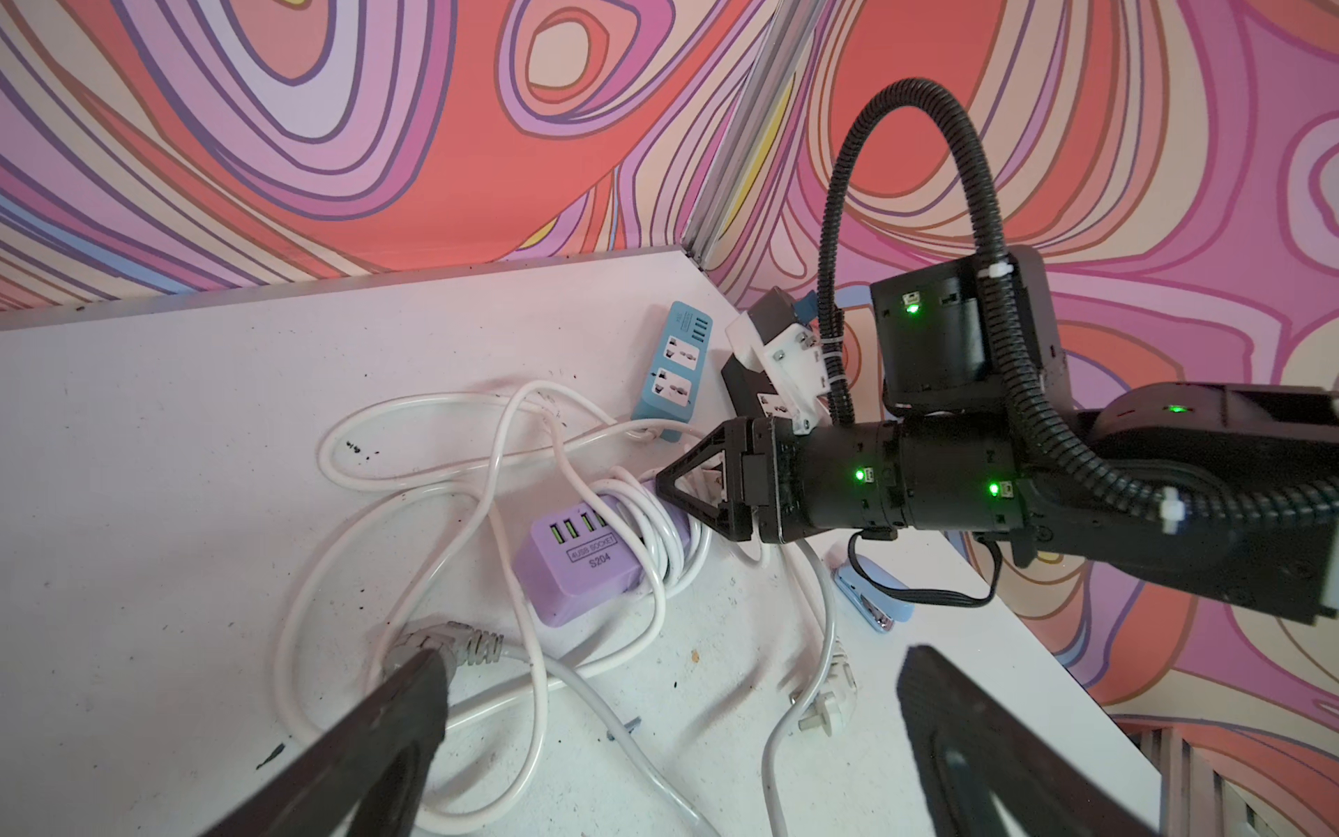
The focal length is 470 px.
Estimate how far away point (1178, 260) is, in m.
0.365
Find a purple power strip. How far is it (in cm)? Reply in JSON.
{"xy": [574, 565], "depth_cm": 26.6}
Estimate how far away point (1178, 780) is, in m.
0.408
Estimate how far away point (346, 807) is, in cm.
6.9
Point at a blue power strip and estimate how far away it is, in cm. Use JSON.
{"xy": [681, 350], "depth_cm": 47.9}
